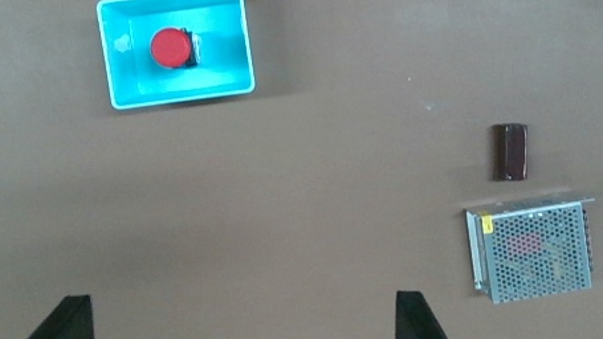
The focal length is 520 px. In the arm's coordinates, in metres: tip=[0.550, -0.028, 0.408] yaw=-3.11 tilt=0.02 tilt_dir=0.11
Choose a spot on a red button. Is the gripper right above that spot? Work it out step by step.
Red button: pixel (171, 43)
Going straight down, the gripper lands at: (280, 133)
Offset right in the picture ≈ -0.101 m
Offset up in the picture ≈ 0.101 m
Picture right, in the arm's axes = (cos(yaw), sin(yaw)) = (cos(-3.11), sin(-3.11)) = (-1.000, -0.032)
Picture up, in the arm's axes = (-sin(yaw), cos(yaw)) = (0.032, -1.000)
Move = offset right · picture right + offset up · picture up = -0.101 · (-1.000, -0.032) + 0.101 · (0.032, -1.000) = (0.104, -0.098) m
Target = tip + move = (0.550, -0.028) + (0.104, -0.098) = (0.654, -0.126) m
Distance to move = √(0.104² + (-0.098)²) = 0.143 m
Lined up (within 0.02 m)? 0.143 ≥ 0.02, so no
